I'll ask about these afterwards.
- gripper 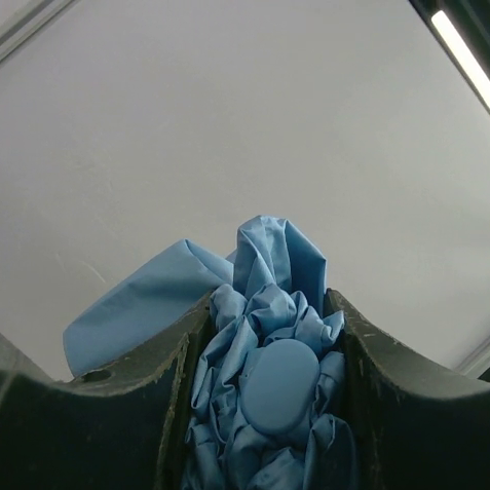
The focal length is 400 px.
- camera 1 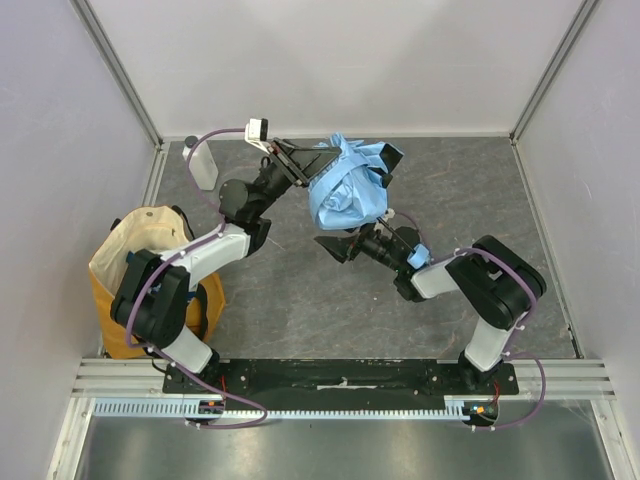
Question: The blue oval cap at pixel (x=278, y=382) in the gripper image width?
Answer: Around 0.6 inches, I'd say.

